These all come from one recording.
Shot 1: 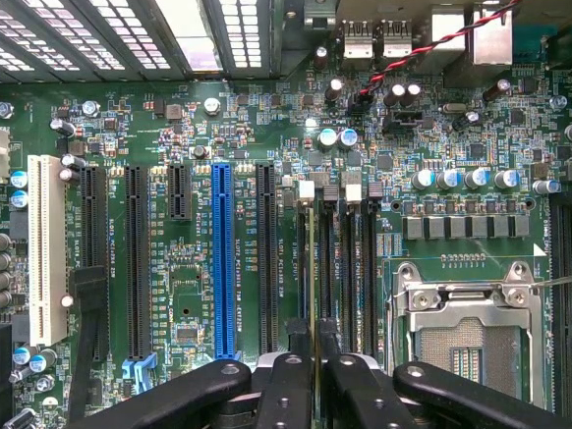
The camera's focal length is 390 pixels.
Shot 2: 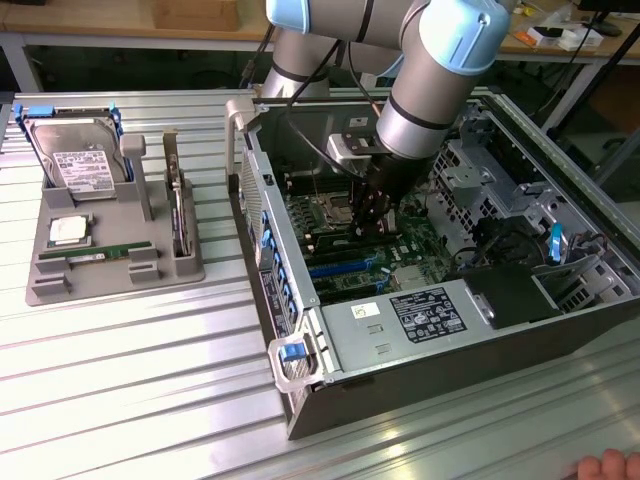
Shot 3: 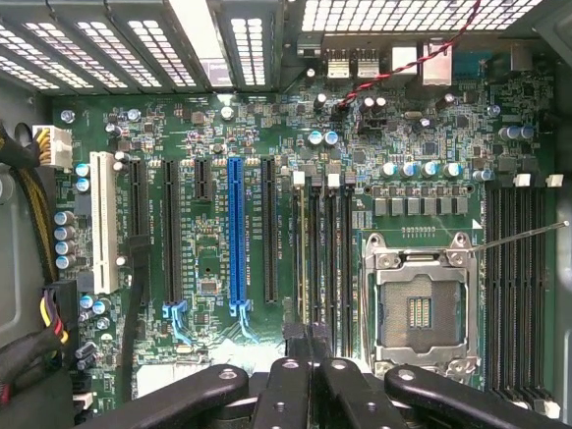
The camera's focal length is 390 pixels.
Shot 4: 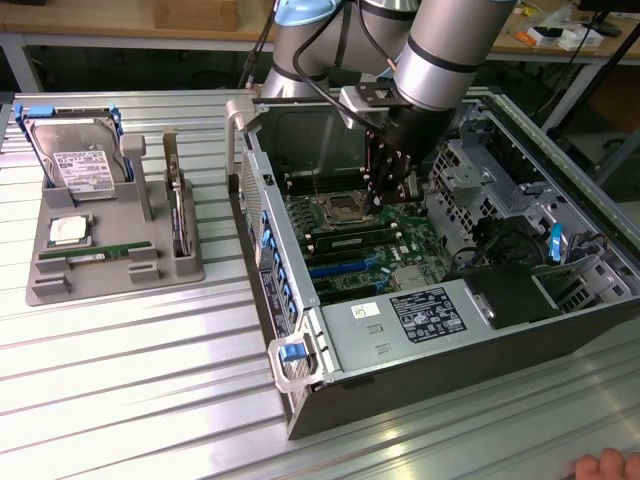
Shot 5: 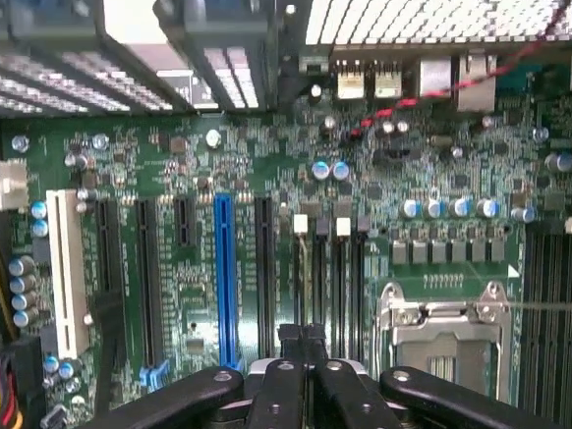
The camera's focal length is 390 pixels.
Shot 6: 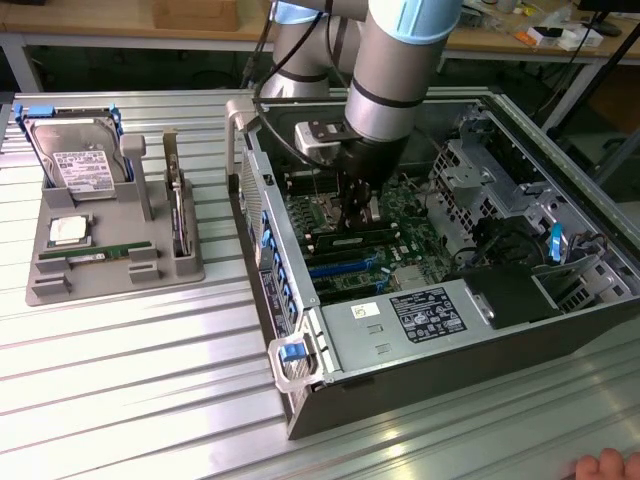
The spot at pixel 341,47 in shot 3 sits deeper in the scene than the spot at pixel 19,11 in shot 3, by 0.088 m.
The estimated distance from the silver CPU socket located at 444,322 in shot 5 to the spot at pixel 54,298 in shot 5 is 0.203 m.
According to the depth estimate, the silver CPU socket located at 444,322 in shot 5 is 0.207 m from the camera.
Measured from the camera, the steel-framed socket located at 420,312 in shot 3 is 0.251 m away.
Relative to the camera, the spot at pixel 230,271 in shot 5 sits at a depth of 0.201 m.
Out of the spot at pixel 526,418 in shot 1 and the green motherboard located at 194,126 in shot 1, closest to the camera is the spot at pixel 526,418 in shot 1.
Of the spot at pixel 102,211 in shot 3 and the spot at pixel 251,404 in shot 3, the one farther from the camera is the spot at pixel 102,211 in shot 3.
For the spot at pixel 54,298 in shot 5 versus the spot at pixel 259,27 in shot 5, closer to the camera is the spot at pixel 259,27 in shot 5.
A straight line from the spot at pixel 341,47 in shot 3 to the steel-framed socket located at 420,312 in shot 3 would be 0.173 m long.
